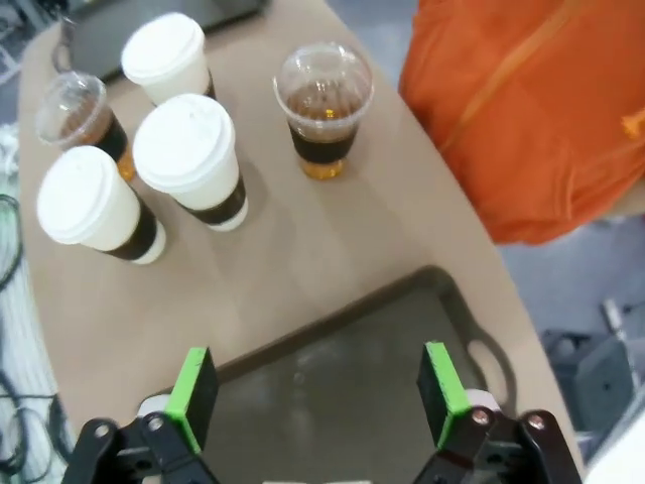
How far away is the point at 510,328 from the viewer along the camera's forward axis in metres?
0.40

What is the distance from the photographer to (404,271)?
0.41 meters

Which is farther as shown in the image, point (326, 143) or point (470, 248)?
point (470, 248)

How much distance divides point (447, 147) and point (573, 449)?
454mm

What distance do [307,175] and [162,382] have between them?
30.5 centimetres

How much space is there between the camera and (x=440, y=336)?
1.295ft

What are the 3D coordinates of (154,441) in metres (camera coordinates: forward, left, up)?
(0.081, 0.045, -0.050)

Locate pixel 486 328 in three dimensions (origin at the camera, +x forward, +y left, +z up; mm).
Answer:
(399, -194, -91)

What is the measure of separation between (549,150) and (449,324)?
8.80 inches

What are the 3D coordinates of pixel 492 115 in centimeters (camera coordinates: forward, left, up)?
(36.1, -19.0, 15.3)

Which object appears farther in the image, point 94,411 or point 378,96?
point 378,96

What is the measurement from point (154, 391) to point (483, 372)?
1.265ft

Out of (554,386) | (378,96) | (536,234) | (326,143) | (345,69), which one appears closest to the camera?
(345,69)

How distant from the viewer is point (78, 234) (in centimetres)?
25.6

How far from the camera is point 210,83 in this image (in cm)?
37.8

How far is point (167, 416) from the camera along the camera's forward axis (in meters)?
0.09

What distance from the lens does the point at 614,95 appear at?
8.99 inches

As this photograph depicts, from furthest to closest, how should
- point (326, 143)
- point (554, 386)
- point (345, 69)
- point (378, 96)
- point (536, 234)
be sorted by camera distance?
point (378, 96) > point (536, 234) > point (554, 386) > point (326, 143) > point (345, 69)

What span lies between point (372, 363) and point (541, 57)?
365 mm

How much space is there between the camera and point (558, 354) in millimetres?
1040

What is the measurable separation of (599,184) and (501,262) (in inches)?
6.35

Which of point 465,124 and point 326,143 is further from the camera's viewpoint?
point 465,124

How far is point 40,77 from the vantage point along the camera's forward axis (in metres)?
0.49
